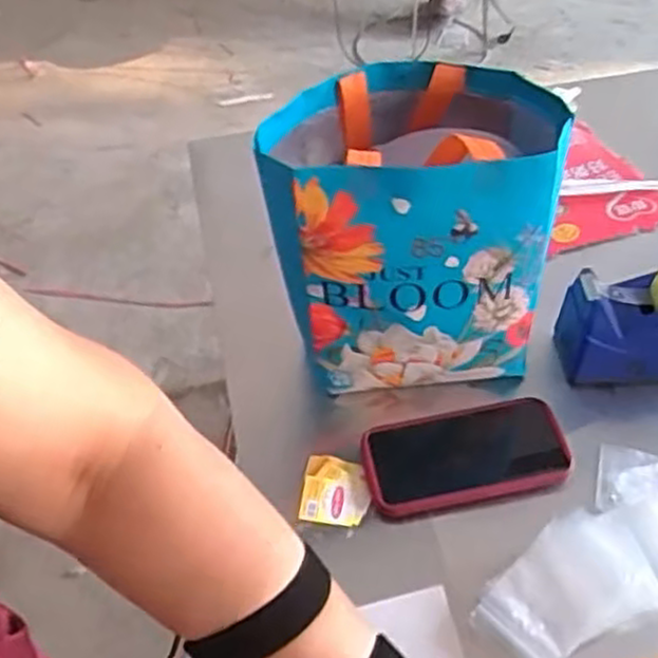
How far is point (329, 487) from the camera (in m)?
0.644
